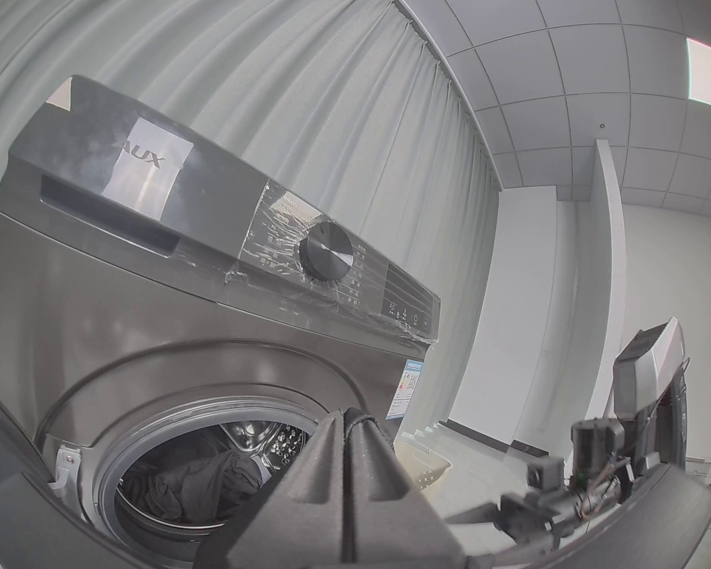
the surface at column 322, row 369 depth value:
10.6in
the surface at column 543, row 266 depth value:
85.1in
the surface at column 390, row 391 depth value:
14.3in
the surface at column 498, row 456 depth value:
65.0in
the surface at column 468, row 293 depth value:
79.7in
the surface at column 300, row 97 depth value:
29.8in
